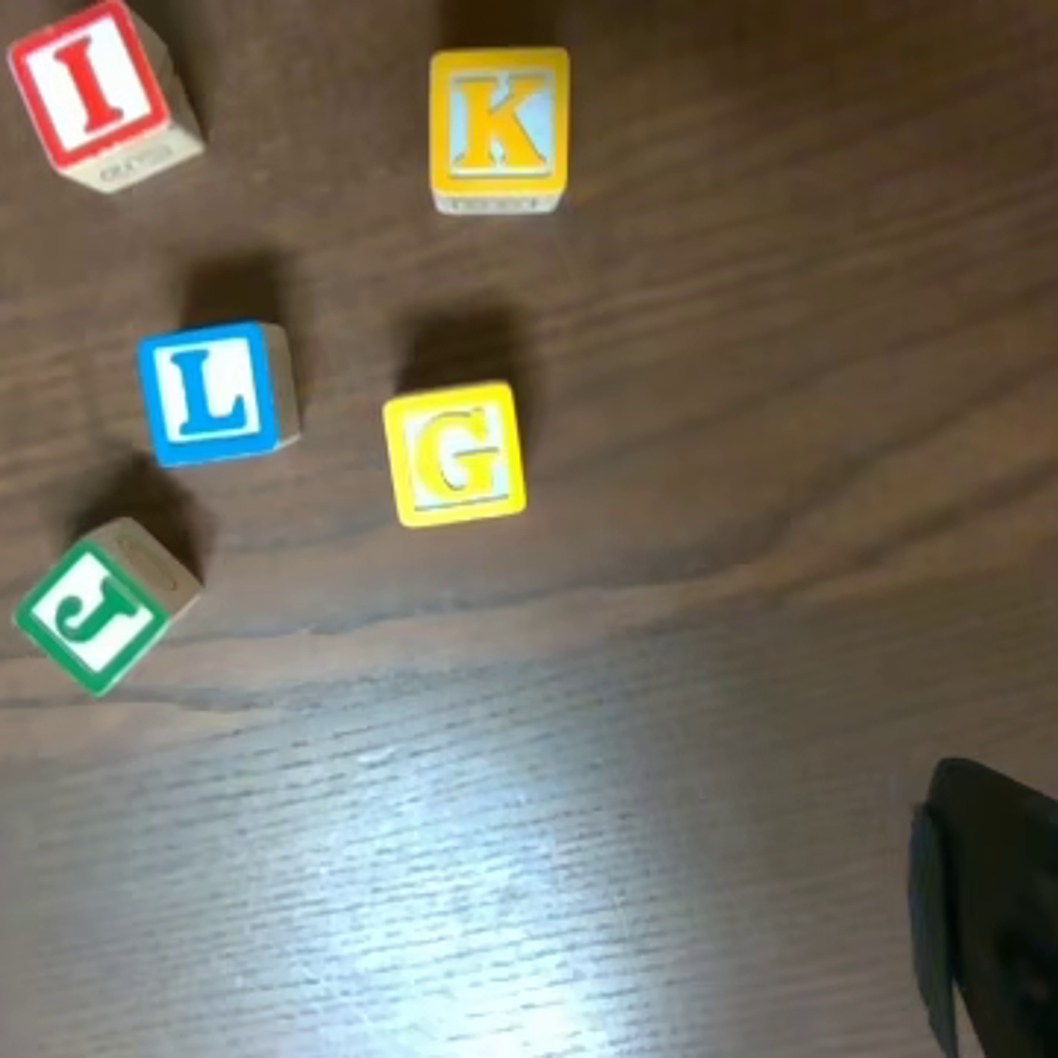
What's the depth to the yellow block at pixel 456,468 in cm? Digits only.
22.1
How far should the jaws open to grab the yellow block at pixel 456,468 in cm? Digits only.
2.9
